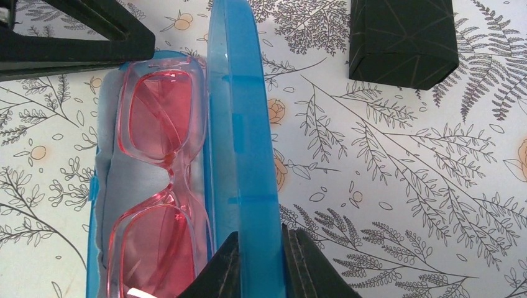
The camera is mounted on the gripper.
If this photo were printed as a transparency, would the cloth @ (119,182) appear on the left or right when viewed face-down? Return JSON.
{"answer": "right"}

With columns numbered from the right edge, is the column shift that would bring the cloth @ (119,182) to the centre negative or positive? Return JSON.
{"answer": "negative"}

